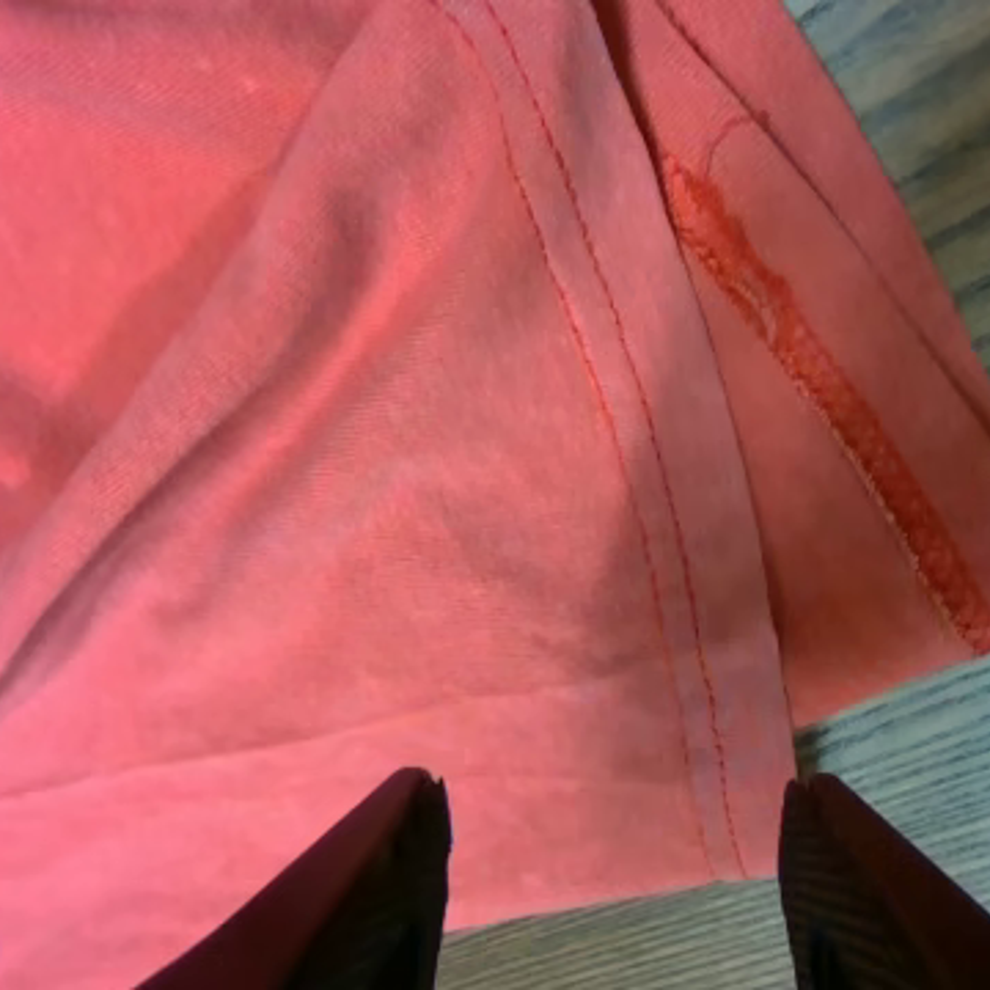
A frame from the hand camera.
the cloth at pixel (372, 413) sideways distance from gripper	41 millimeters left
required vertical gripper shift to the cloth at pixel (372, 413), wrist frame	20 millimeters up
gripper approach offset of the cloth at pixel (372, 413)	71 millimeters
